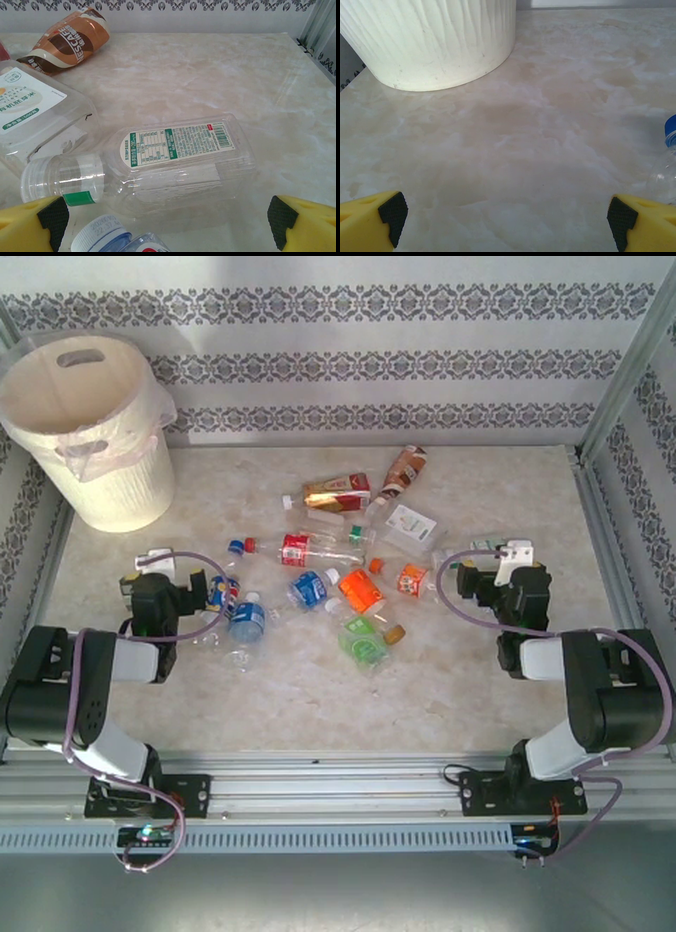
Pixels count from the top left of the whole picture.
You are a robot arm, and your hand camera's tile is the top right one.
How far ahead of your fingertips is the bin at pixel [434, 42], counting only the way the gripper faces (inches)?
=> 5.9 inches.
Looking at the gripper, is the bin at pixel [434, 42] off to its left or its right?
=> Left.
